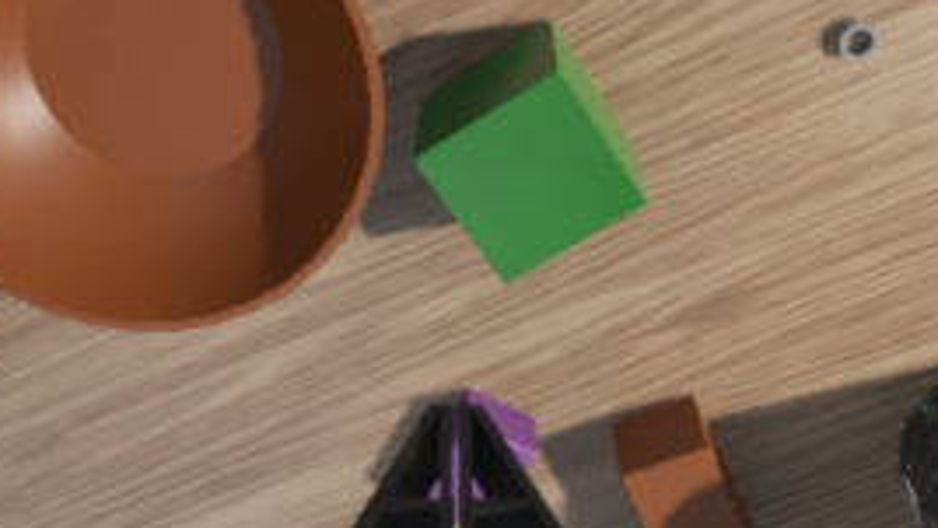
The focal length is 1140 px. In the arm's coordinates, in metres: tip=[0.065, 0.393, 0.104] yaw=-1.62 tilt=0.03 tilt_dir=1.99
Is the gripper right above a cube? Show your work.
Cube: at (526, 155)
Spot straight below the gripper: (468, 151)
Gap right in the image ≈ 0.014 m
Gap up in the image ≈ -0.001 m
Image right, in the arm's axes = (cos(yaw), sin(yaw)) = (cos(-1.62), sin(-1.62)) = (-0.049, -0.999)
Image up, in the arm's axes = (-sin(yaw), cos(yaw)) = (0.999, -0.049)
Move = gap right × image right + gap up × image up = 0.014 × (-0.049, -0.999) + (-0.001) × (0.999, -0.049) = (-0.002, -0.014) m
Target = tip + move = (0.065, 0.393) + (-0.002, -0.014) = (0.063, 0.379) m
Distance to move = √((-0.002)² + (-0.014)²) = 0.014 m
Lined up (within 0.02 m)? 0.014 < 0.02, so yes
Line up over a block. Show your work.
Block: at (687, 505)
Spot straight below the gripper: (468, 151)
Gap right in the image ≈ 0.065 m
Gap up in the image ≈ -0.118 m
Image right, in the arm's axes = (cos(yaw), sin(yaw)) = (cos(-1.62), sin(-1.62)) = (-0.049, -0.999)
Image up, in the arm's axes = (-sin(yaw), cos(yaw)) = (0.999, -0.049)
Move = gap right × image right + gap up × image up = 0.065 × (-0.049, -0.999) + (-0.118) × (0.999, -0.049) = (-0.121, -0.059) m
Target = tip + move = (0.065, 0.393) + (-0.121, -0.059) = (-0.056, 0.334) m
Distance to move = √((-0.121)² + (-0.059)²) = 0.135 m
Lined up before moving (within 0.02 m)? 0.135 ≥ 0.02, so no
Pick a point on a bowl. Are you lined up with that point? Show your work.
Bowl: at (113, 75)
Spot straight below the gripper: (468, 151)
Gap right in the image ≈ -0.096 m
Gap up in the image ≈ 0.006 m
Image right, in the arm's axes = (cos(yaw), sin(yaw)) = (cos(-1.62), sin(-1.62)) = (-0.049, -0.999)
Image up, in the arm's axes = (-sin(yaw), cos(yaw)) = (0.999, -0.049)
Move = gap right × image right + gap up × image up = -0.096 × (-0.049, -0.999) + 0.006 × (0.999, -0.049) = (0.011, 0.096) m
Target = tip + move = (0.065, 0.393) + (0.011, 0.096) = (0.076, 0.489) m
Distance to move = √(0.011² + 0.096²) = 0.097 m
Lined up (within 0.02 m)? 0.097 ≥ 0.02, so no
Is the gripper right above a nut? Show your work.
Nut: at (869, 43)
Spot straight below the gripper: (468, 151)
Gap right in the image ≈ 0.103 m
Gap up in the image ≈ 0.015 m
Image right, in the arm's axes = (cos(yaw), sin(yaw)) = (cos(-1.62), sin(-1.62)) = (-0.049, -0.999)
Image up, in the arm's axes = (-sin(yaw), cos(yaw)) = (0.999, -0.049)
Move = gap right × image right + gap up × image up = 0.103 × (-0.049, -0.999) + 0.015 × (0.999, -0.049) = (0.010, -0.104) m
Target = tip + move = (0.065, 0.393) + (0.010, -0.104) = (0.075, 0.289) m
Distance to move = √(0.010² + (-0.104)²) = 0.104 m
Lined up (within 0.02 m)? 0.104 ≥ 0.02, so no
